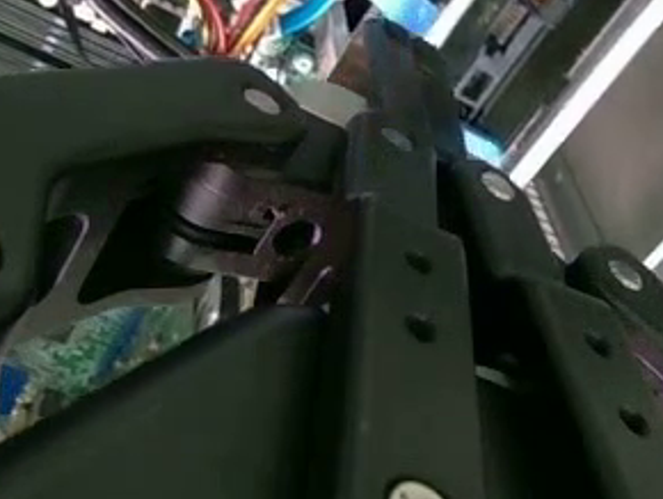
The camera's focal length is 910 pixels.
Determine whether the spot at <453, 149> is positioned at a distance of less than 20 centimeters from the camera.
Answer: Yep.
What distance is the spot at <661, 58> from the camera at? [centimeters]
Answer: 29.4 centimeters.
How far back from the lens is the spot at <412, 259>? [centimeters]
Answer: 9.6 centimeters.
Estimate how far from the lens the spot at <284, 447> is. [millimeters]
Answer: 77 millimeters.
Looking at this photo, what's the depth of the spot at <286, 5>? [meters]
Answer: 0.297 meters.
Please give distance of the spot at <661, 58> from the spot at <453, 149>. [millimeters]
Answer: 191 millimeters.
